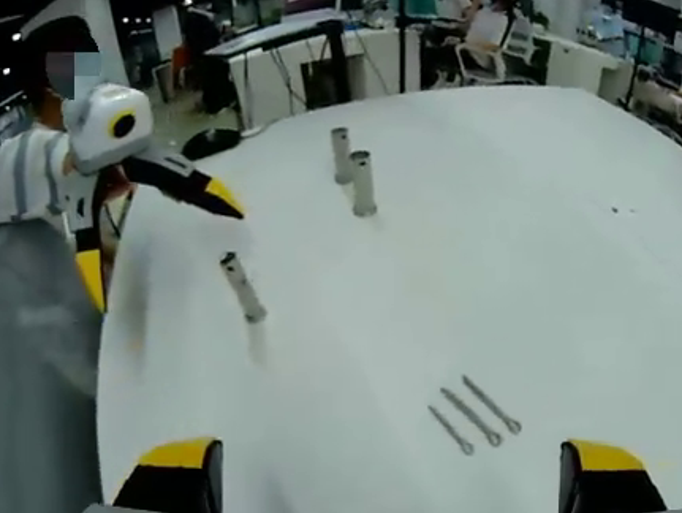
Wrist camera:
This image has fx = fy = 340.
distance from camera to the cotter pins near (472, 414) = 17.6 centimeters
camera range to the spot at (117, 176) = 26.7 centimeters
depth gap the spot at (537, 94) vs the spot at (628, 442) = 52.1 centimeters
